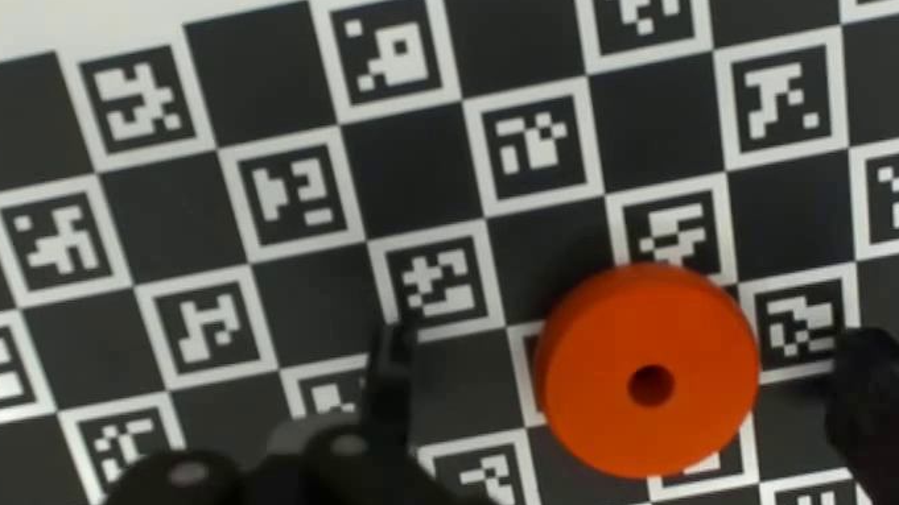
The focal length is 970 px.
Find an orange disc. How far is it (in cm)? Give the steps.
Position in the image: (651, 328)
Opposite edges: (547, 419), (746, 319)
Size in the image = √((746 - 547)² + (419 - 319)²) = 223 px
Physical size ≈ 3.6 cm
Distance = focal length × physical size / size in the image = 970 × 3.6 / 223 = 15.7 cm
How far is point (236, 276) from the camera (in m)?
0.16
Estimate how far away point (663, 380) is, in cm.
16.2
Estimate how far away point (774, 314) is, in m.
0.17
